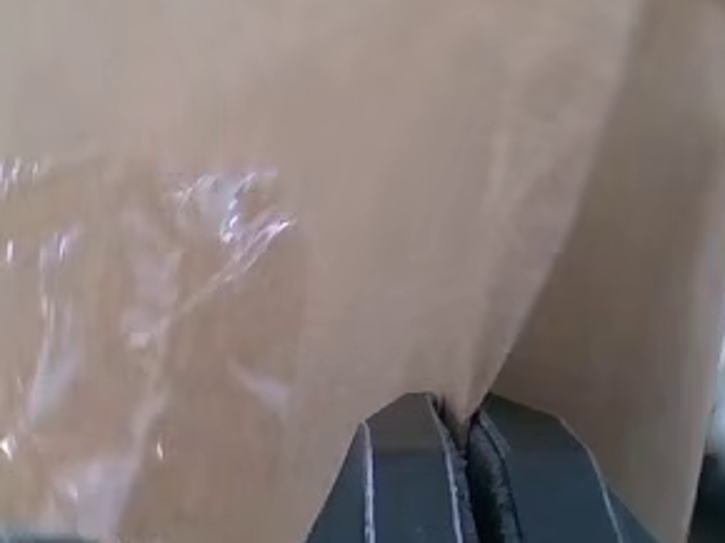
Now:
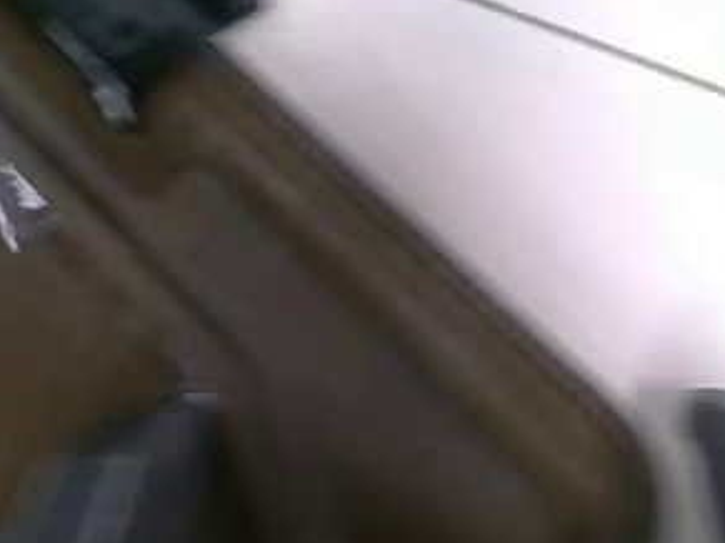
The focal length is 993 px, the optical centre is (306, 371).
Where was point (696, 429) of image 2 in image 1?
on the gripper
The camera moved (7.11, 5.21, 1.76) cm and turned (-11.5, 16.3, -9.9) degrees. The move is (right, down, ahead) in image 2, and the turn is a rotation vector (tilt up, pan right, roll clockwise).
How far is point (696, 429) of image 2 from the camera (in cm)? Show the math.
Same point in image 1: it moves with the camera, so can't triangulate
Depth ~ 9.3 cm
